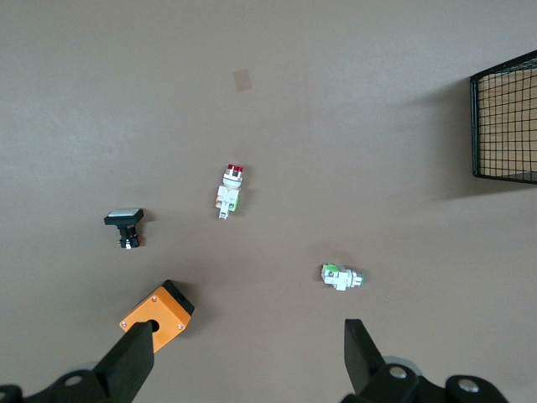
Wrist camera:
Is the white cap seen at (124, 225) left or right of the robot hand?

left

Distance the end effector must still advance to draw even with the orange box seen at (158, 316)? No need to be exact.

31 centimeters

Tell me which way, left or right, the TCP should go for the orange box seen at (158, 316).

left

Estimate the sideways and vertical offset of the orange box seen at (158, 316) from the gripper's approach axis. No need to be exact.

16 centimeters to the left, 13 centimeters down

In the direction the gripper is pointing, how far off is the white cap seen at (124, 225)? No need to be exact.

34 centimeters

